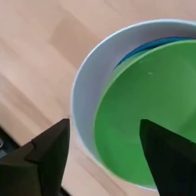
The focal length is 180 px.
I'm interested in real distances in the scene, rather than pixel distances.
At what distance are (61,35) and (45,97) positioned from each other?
9.5 centimetres

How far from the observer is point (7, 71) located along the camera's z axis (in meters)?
0.27

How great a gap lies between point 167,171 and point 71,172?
253 millimetres

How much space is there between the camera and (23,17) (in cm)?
23.3

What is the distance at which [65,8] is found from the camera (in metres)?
0.21

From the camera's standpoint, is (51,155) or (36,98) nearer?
(51,155)

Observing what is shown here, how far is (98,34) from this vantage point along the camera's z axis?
0.690 ft

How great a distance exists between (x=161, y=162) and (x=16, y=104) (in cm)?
26.5

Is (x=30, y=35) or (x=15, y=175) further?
(x=30, y=35)

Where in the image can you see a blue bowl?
[145,48]

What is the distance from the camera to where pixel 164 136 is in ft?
0.27

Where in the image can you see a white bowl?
[80,92]

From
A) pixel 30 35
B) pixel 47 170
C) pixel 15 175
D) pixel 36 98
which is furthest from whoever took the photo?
pixel 36 98

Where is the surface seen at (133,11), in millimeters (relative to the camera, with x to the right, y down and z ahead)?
(38, -93, 191)

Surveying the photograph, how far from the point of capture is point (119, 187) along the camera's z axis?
279 millimetres

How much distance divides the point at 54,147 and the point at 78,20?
0.18 meters

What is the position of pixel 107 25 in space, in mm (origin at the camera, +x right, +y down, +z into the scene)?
(10, -84, 204)

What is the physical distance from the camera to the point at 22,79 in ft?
0.88

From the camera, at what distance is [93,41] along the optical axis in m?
0.21

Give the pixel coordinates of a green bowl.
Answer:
(178, 103)
